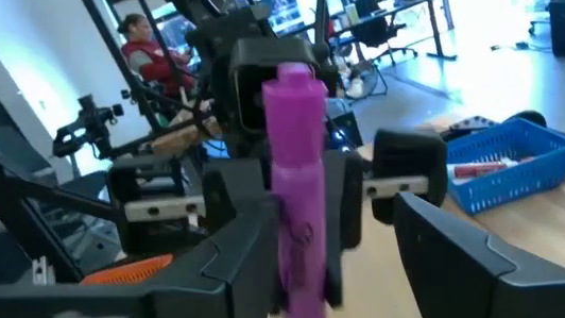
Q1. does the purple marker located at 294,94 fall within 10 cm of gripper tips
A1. yes

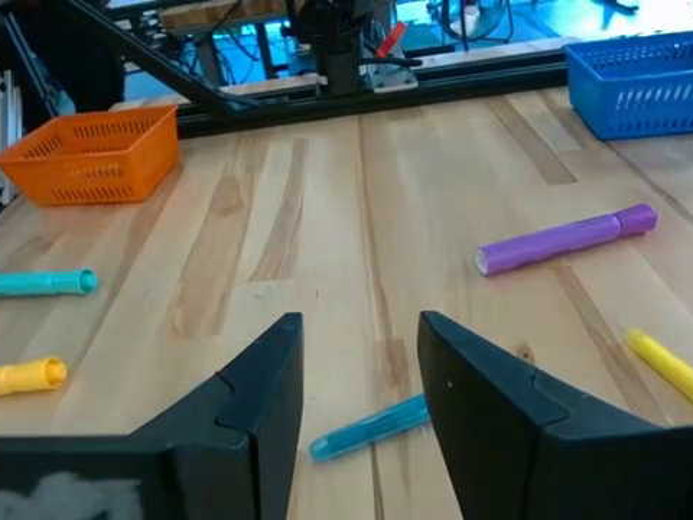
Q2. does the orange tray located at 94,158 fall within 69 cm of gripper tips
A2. yes

